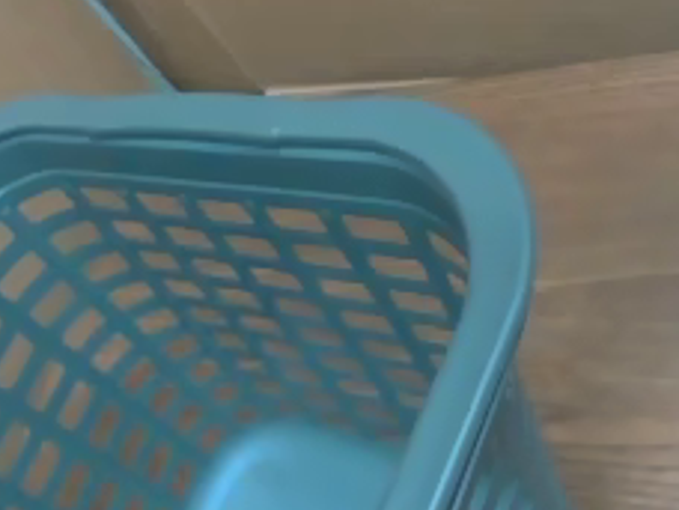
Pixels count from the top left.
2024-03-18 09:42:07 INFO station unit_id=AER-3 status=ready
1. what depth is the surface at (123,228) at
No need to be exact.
approx. 0.44m
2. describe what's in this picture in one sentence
a teal plastic basket with rows of slots in its sides stands on a wood-look floor, seen from above.
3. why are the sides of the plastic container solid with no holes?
they aren't solid, the sides are full of small slots.
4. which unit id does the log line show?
it shows AER-3
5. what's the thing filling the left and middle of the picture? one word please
basket
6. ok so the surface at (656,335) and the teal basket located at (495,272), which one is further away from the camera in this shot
the surface at (656,335)
